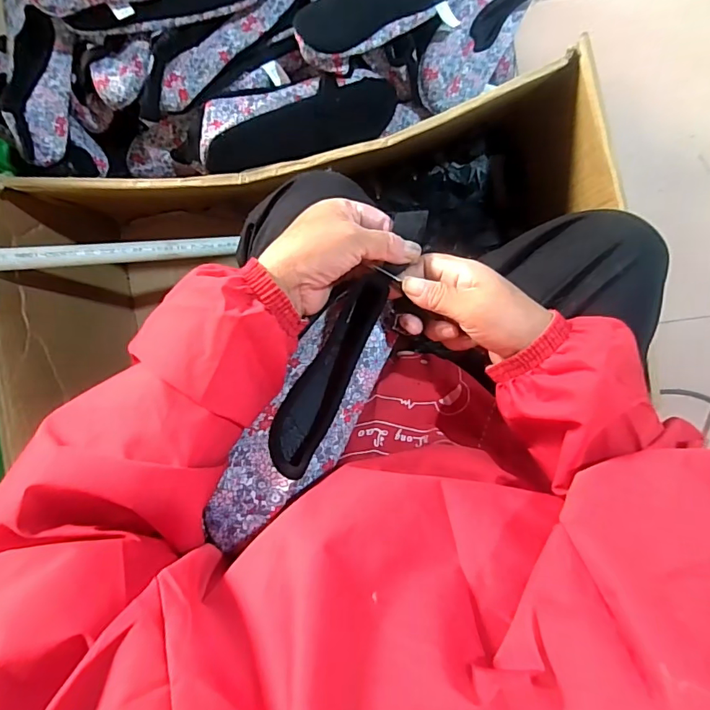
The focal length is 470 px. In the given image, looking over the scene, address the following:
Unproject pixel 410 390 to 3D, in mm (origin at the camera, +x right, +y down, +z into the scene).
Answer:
(51, 32, 432)

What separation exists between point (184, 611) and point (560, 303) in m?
0.41

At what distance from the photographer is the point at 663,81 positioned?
83.8 cm

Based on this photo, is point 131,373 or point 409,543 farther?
point 131,373

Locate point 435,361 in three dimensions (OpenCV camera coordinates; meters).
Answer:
(0.080, 0.006, 0.471)

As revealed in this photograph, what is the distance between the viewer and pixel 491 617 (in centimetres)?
26.5

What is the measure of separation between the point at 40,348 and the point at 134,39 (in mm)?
410

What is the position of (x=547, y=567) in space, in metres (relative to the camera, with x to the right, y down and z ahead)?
(0.102, 0.113, 0.251)

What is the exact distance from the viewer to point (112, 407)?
336 mm

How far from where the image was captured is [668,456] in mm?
329

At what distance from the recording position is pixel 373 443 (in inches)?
15.76

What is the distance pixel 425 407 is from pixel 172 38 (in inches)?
22.45

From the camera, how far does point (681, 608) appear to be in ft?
0.76

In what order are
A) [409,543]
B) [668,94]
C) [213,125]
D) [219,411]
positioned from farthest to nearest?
[668,94] → [213,125] → [219,411] → [409,543]

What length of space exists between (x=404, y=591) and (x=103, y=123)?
71.0cm

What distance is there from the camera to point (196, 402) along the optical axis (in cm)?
32.2

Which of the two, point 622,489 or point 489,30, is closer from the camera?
point 622,489

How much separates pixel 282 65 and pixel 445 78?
0.21 m

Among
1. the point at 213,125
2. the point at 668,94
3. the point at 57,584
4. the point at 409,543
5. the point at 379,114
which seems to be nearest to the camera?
the point at 57,584

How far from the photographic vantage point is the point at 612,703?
0.681 feet

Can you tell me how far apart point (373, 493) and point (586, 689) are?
0.15m

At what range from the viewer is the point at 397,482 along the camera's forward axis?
326 millimetres

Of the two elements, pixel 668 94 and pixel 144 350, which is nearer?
pixel 144 350
